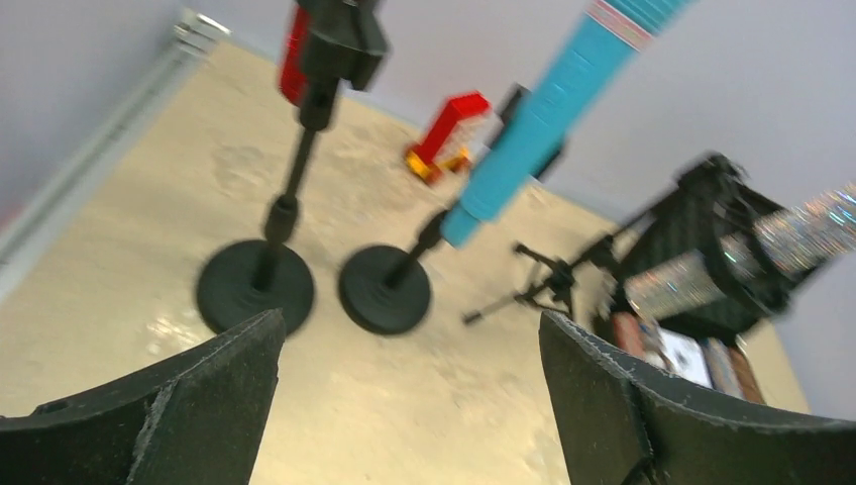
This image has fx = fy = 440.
Is the silver-glitter microphone still farther away than 0.05 meters along the line the tool tip is pointing? (Y/N)
Y
how much do we shift the wrist sideways to center the fingers on the silver-glitter microphone
right by 0.262 meters
